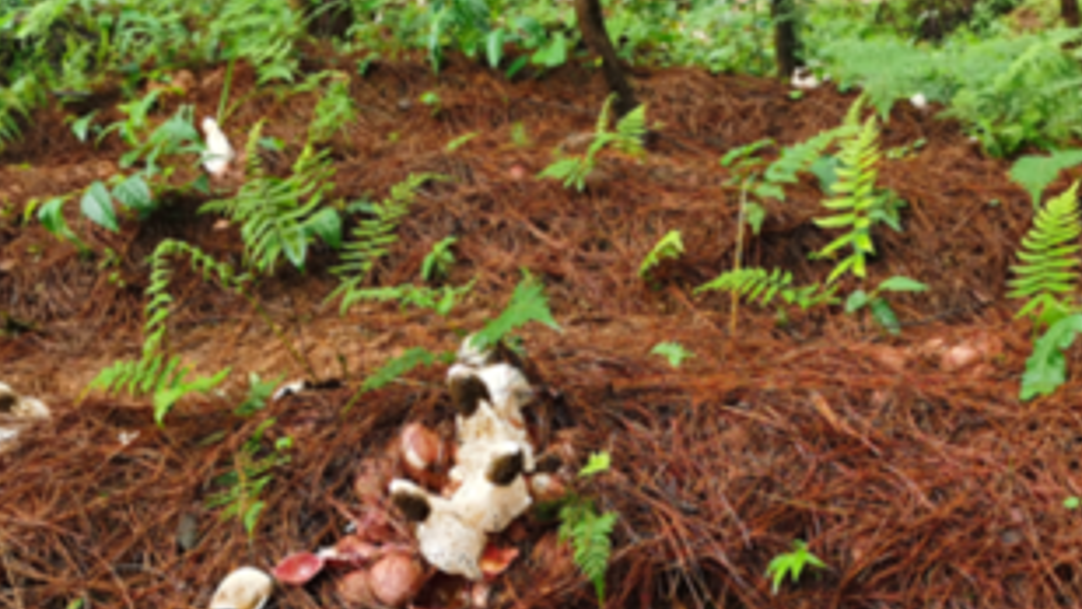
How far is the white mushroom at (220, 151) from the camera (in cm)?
418.4
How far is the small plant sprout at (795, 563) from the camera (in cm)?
232.6
